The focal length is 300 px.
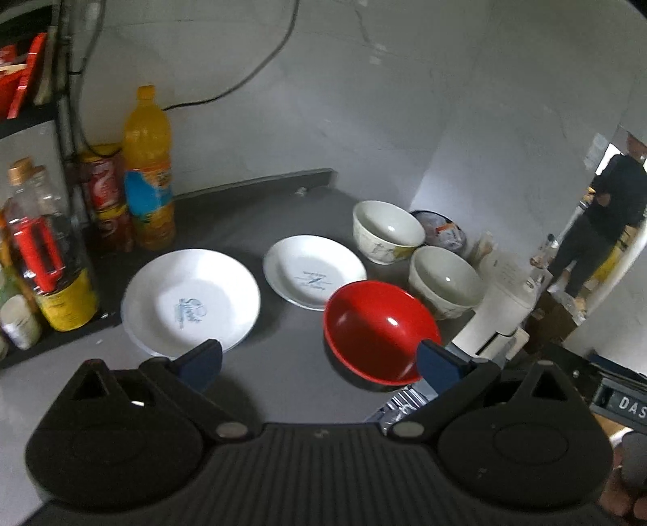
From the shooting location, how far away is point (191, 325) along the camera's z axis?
1.246 feet

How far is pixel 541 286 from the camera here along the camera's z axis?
1.052 metres

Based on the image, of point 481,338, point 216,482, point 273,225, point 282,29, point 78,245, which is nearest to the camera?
point 216,482

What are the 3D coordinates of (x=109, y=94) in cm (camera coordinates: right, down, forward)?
(-31.7, -25.5, 30.9)

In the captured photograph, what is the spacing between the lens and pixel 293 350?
0.402 metres

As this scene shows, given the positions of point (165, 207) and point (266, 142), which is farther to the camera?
point (266, 142)

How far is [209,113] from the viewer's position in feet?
1.479

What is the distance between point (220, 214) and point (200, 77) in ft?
0.908

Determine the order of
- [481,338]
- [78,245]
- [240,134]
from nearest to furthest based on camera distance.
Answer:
[78,245], [240,134], [481,338]

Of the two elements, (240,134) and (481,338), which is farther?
(481,338)

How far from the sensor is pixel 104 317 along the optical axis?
0.325 m

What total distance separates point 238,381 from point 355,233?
0.334m

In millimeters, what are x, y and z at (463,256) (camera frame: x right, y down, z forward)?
(531, -30, 1027)

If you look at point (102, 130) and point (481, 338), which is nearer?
point (102, 130)

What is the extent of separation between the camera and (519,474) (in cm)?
3.7

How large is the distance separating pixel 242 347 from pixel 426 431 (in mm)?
361

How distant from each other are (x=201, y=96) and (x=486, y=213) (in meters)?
0.966

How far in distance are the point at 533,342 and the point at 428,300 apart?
90.5cm

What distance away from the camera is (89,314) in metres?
0.309

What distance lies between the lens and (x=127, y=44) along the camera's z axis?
10.77 inches

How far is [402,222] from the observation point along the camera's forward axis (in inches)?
23.81

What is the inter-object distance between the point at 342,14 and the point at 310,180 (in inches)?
15.96

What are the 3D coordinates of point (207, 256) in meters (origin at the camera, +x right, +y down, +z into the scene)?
(-0.177, -0.013, 0.444)
